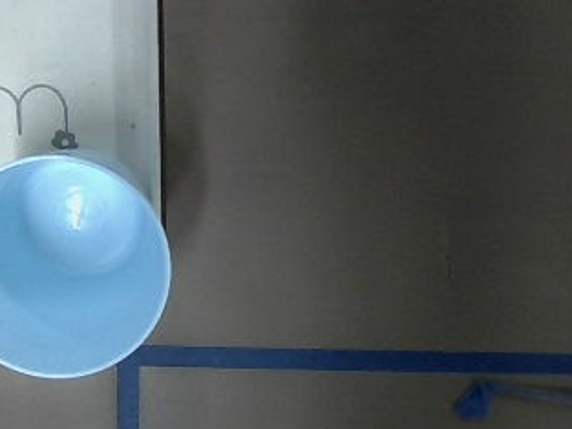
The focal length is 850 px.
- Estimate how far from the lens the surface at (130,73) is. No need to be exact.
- 35 centimeters
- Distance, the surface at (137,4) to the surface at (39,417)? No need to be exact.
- 19 centimeters
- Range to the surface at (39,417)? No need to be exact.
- 38 centimeters
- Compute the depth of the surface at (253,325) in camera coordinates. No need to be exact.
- 38 centimeters
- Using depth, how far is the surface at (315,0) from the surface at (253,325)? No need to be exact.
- 14 centimeters
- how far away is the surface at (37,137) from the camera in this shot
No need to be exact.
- 35 centimeters
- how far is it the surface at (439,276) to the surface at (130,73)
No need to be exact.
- 16 centimeters
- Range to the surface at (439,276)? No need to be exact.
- 38 centimeters
